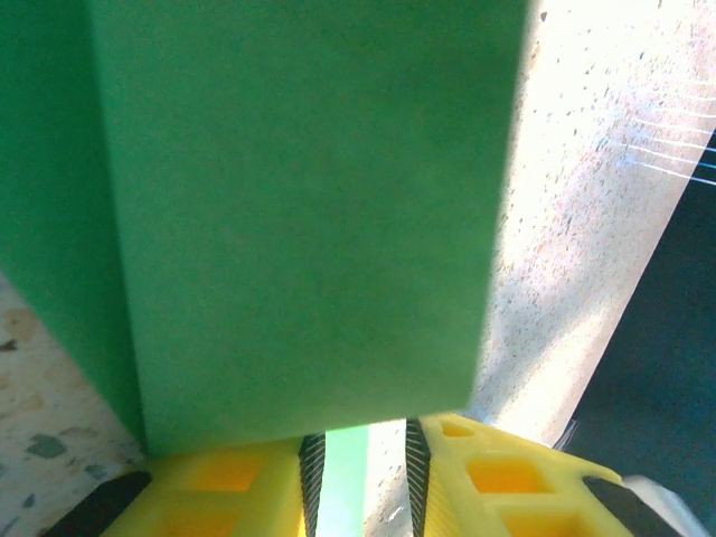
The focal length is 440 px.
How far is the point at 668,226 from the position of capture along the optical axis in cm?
55.8

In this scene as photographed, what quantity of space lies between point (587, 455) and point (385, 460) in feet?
2.068

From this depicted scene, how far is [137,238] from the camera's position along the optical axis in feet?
0.165

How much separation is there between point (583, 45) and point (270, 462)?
13.6 cm

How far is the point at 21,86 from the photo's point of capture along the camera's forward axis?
42 mm

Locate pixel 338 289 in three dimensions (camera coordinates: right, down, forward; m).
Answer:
(-0.002, 0.003, 0.056)

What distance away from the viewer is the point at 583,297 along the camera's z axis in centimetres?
28.1

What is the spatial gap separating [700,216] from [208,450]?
0.657m

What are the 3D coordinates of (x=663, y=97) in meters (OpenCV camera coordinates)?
(0.160, -0.089, 0.225)

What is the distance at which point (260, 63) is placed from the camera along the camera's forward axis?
4.6 cm

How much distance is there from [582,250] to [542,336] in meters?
0.051

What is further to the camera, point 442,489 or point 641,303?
point 641,303

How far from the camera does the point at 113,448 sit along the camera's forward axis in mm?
62

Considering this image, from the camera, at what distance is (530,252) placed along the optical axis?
6.48 inches

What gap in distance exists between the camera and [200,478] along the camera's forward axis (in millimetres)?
60

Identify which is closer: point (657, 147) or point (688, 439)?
point (657, 147)

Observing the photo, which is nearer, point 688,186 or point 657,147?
point 657,147

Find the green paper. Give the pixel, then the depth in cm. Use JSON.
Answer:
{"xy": [303, 214], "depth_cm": 5.2}
